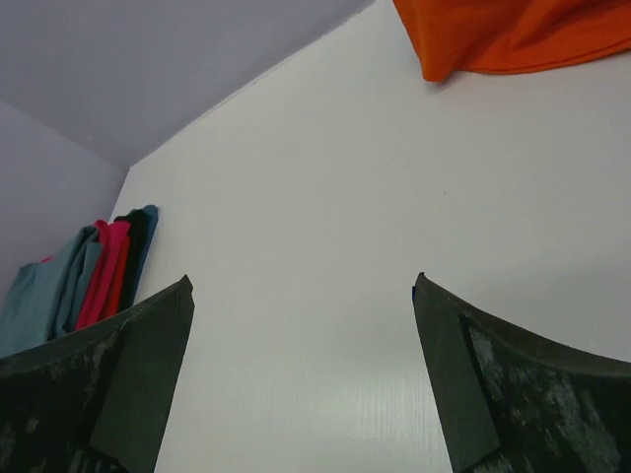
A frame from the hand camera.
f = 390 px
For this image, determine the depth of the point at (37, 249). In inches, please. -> Roughly 30.2 in.
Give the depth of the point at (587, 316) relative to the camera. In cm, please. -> Roughly 21.8 cm.
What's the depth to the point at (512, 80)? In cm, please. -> 32.1 cm.
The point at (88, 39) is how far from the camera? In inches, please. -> 25.5 in.
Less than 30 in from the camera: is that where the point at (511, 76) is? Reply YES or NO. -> YES
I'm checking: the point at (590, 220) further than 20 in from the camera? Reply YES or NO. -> NO
